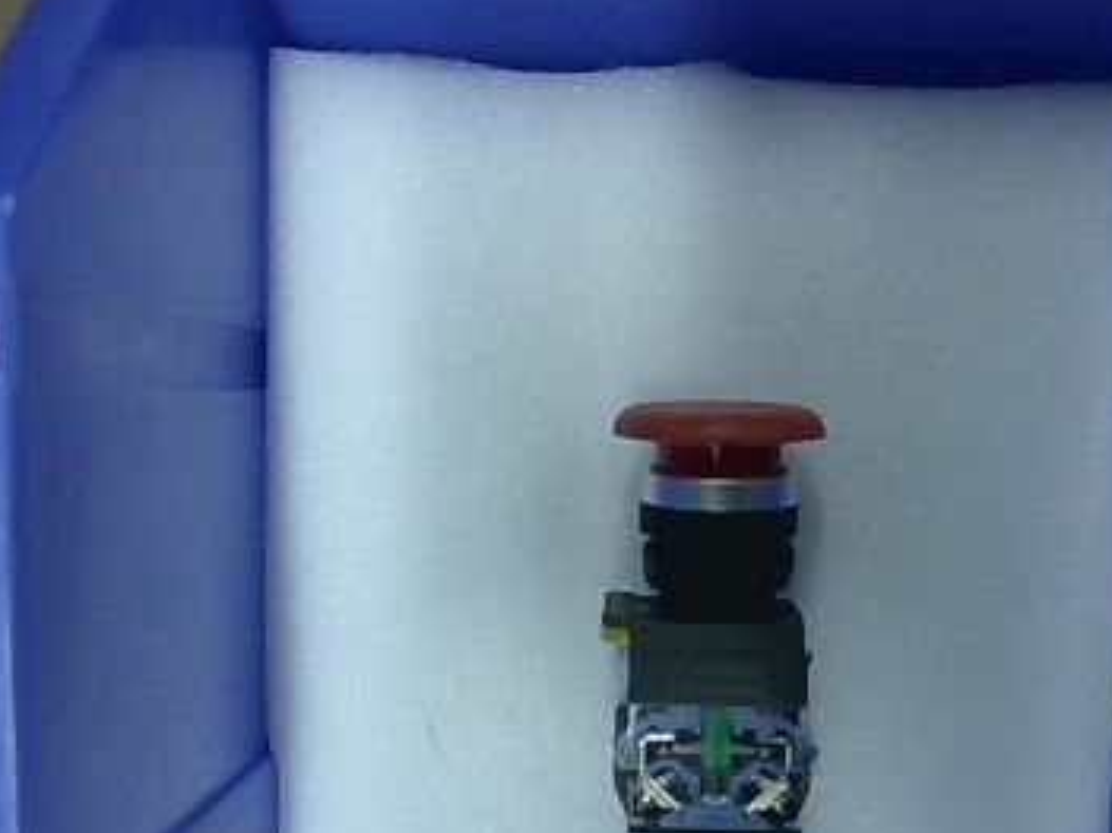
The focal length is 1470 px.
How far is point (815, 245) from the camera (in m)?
0.282
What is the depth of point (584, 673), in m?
0.293
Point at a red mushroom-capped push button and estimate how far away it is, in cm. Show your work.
Position in the image: (708, 438)
Edges: (632, 438), (818, 438)
Size in pixels = 818 - 632 = 186 px
Real size ~ 3.3 cm
Distance = focal length * real size / size in pixels = 1470 * 3.3 / 186 = 26.1 cm
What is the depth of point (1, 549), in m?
0.182
